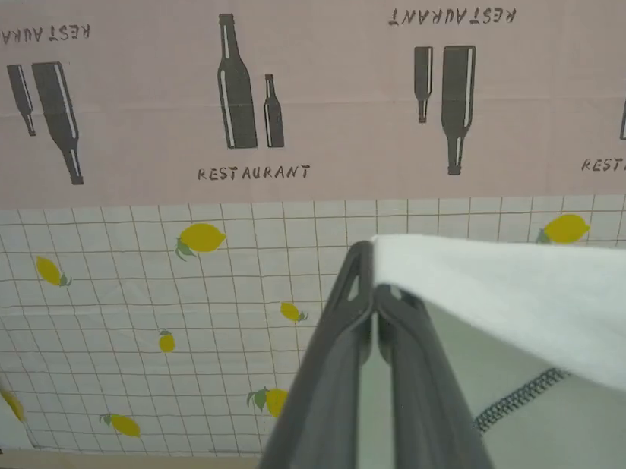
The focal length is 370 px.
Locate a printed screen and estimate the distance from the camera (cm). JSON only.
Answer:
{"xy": [301, 119], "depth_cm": 56.0}

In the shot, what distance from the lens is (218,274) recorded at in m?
0.66

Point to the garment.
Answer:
[605, 316]

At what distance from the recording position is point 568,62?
1.604ft

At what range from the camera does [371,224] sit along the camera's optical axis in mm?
599

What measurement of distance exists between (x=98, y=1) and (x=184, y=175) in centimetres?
26.1

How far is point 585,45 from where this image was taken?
18.91 inches

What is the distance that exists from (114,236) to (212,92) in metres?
0.29

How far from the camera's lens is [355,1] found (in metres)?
0.50

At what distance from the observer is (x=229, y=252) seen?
25.45 inches

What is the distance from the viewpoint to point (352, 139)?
560 millimetres

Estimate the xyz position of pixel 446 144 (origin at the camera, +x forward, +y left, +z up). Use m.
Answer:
(0.544, -0.201, 0.138)

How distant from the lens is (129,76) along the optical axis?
1.863 feet

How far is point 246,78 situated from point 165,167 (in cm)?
18.9

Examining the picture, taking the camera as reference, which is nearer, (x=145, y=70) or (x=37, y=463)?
(x=145, y=70)

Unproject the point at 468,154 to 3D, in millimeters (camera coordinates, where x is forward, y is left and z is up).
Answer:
(544, -236, 123)

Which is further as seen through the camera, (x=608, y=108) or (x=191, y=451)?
(x=191, y=451)

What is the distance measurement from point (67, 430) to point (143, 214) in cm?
54.1

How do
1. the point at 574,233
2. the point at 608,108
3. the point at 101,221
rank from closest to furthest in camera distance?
the point at 608,108 < the point at 574,233 < the point at 101,221
